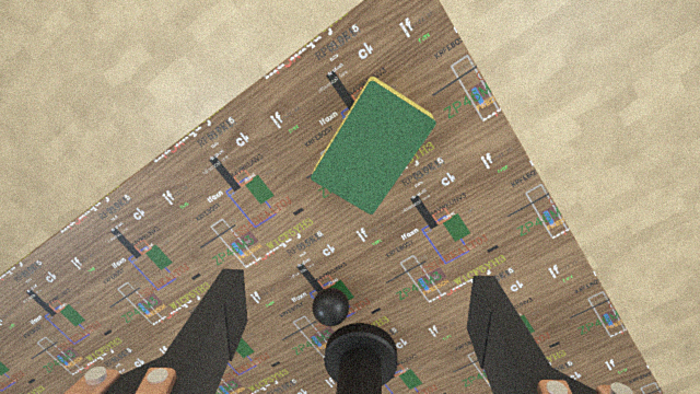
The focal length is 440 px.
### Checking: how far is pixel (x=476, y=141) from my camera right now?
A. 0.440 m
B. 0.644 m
A

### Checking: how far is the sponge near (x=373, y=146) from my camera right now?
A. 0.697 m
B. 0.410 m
B

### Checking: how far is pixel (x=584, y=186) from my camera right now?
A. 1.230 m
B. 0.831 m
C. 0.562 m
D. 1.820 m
A

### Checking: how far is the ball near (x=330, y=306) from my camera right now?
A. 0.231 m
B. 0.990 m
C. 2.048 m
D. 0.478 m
D

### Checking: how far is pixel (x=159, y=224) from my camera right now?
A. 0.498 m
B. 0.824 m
A

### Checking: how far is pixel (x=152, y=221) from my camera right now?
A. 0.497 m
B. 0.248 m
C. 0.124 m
A

